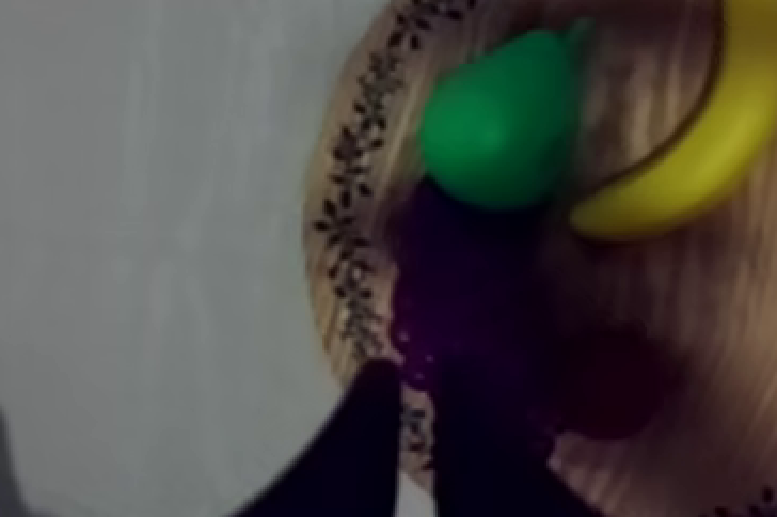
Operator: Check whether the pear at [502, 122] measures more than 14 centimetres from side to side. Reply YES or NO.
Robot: NO
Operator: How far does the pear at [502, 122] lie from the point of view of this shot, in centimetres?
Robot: 33.6 centimetres, roughly.
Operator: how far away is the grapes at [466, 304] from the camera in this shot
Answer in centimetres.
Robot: The grapes at [466, 304] sits about 33.8 centimetres away.
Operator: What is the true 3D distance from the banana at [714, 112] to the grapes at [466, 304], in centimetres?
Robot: Somewhere around 12.8 centimetres.
